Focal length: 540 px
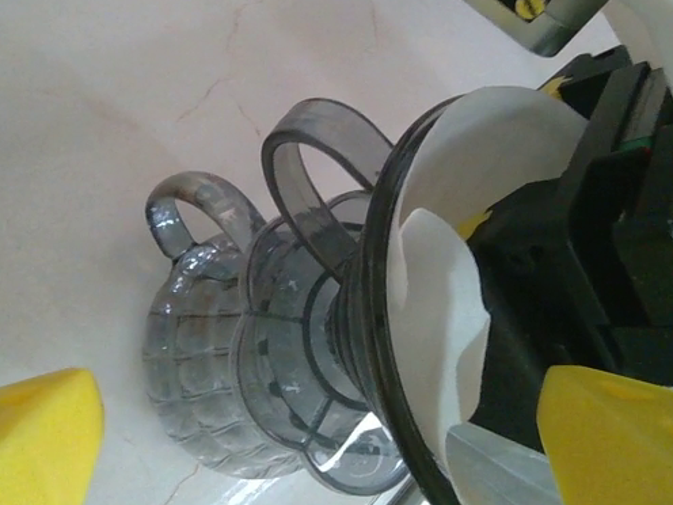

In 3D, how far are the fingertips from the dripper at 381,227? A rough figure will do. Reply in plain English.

The dripper at 381,227 is 3 centimeters away.

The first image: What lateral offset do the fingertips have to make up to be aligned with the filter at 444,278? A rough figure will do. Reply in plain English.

Something like 2 centimeters right.

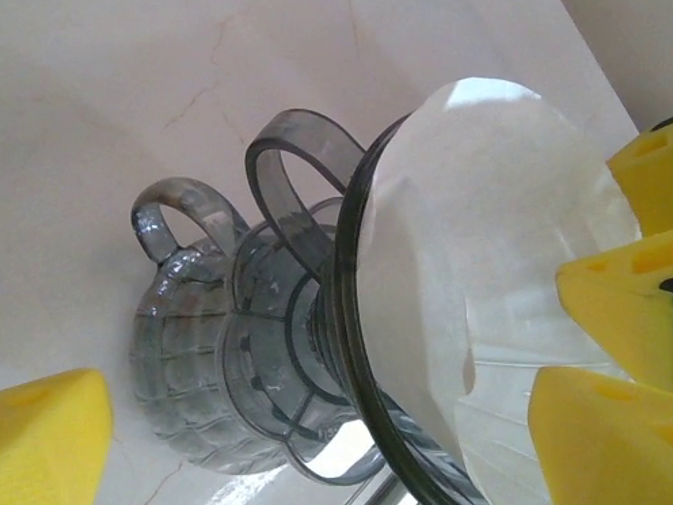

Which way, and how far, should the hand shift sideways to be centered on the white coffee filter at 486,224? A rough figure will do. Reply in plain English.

About 5 centimeters right, I think.

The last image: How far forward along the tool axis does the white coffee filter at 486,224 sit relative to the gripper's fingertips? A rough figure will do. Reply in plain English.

Close to 6 centimeters.

